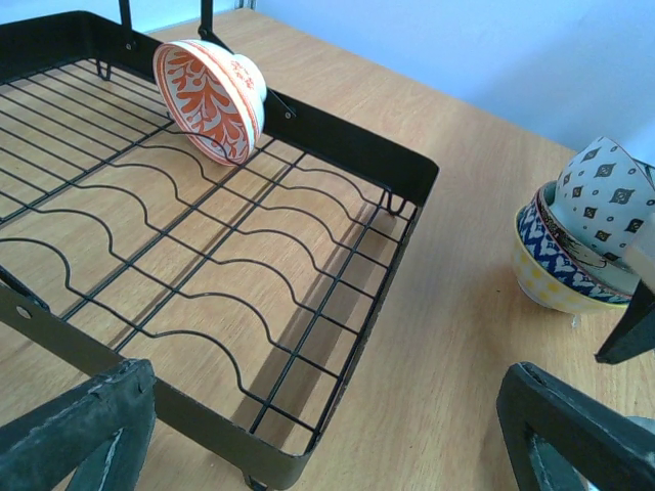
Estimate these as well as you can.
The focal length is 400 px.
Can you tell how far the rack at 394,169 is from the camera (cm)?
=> 39.5
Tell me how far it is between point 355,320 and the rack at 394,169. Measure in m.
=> 0.165
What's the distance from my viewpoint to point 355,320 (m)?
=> 0.307
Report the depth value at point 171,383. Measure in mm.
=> 244
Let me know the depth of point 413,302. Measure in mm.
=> 334
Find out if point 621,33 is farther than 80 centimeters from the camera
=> no
